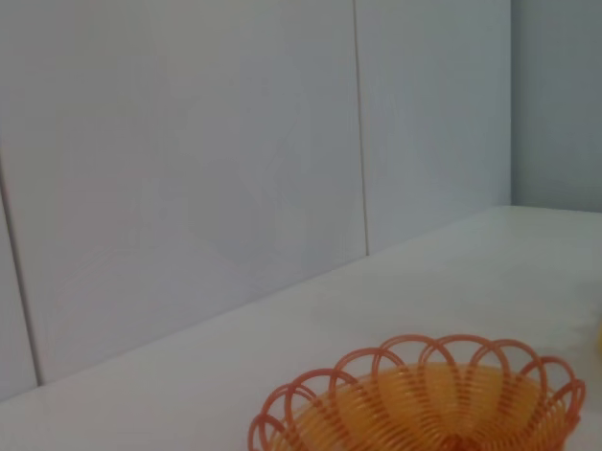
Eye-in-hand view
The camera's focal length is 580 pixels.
1. Of the point at 330,116 and the pale panelled wall near 186,167, which lies nearer to the camera?
A) the pale panelled wall near 186,167 B) the point at 330,116
A
2. The point at 17,110 and the point at 216,291: which of them is farther from the lens?
A) the point at 17,110 B) the point at 216,291
B
3. is the point at 101,241 nearer to camera compared to the point at 553,77
A) No B) Yes
B
4. How far does the camera sit from the point at 571,336?
A) 85.9 in B) 8.2 in C) 39.2 in D) 17.9 in
D
5. How far is the point at 216,291 located from the pale panelled wall near 186,167?
A) 20.1 in B) 4.7 in C) 9.8 in
B
6. How far away from the viewer does the point at 566,272 sit?
A) 45.0 in B) 23.7 in C) 12.4 in
B
